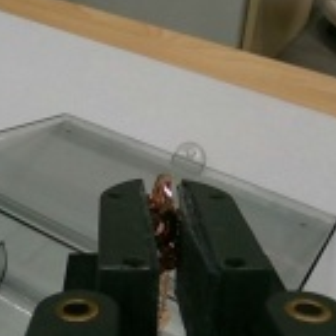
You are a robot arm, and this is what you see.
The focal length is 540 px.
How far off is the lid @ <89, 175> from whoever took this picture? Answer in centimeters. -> 30.5 centimeters
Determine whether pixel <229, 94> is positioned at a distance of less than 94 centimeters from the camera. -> yes
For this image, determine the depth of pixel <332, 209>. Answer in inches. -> 11.7 inches
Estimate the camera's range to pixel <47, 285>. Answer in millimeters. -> 231 millimeters
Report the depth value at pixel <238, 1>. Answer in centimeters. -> 139.2 centimeters
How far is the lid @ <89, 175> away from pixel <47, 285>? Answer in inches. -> 3.5 inches
